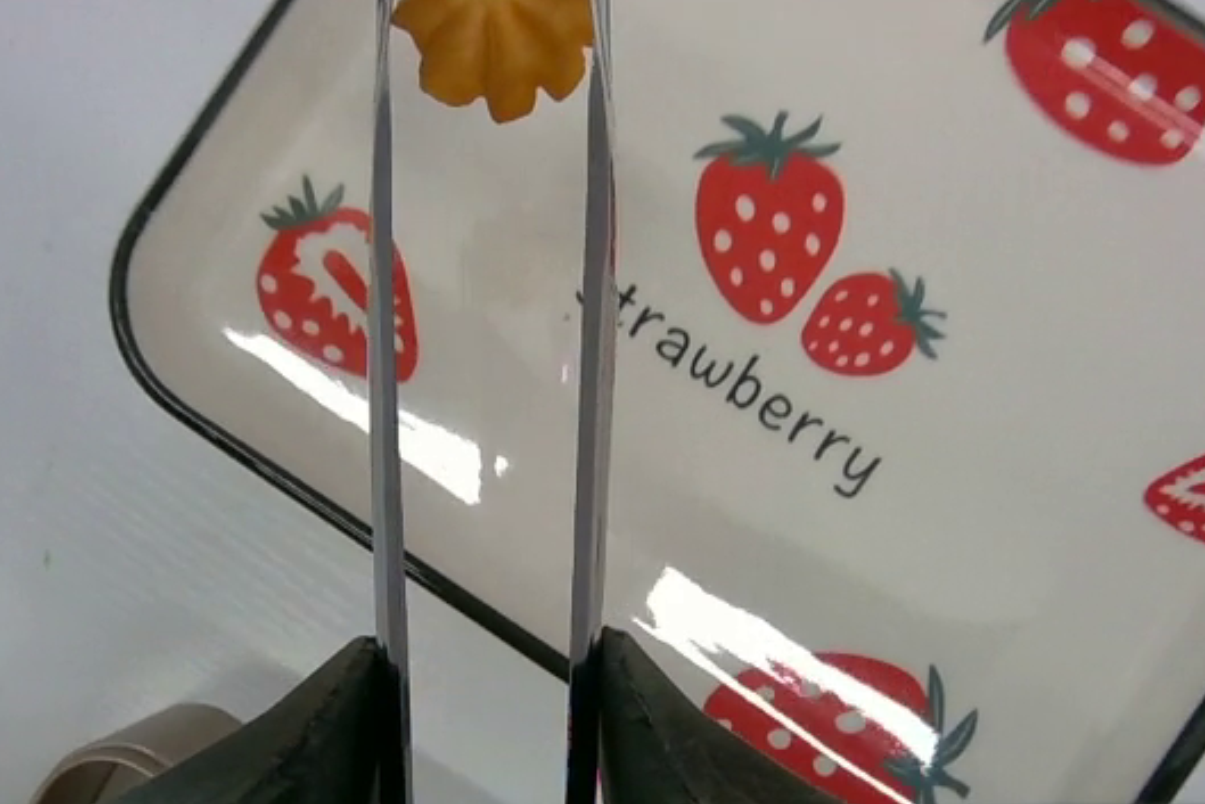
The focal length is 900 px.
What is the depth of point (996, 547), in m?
0.277
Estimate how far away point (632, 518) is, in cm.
27.9
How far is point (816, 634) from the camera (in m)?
0.278
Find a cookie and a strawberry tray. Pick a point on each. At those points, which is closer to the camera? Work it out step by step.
Cookie: at (495, 44), depth ≈ 18.6 cm
Strawberry tray: at (1064, 509), depth ≈ 27.6 cm
Depths: 18.6 < 27.6
Answer: cookie
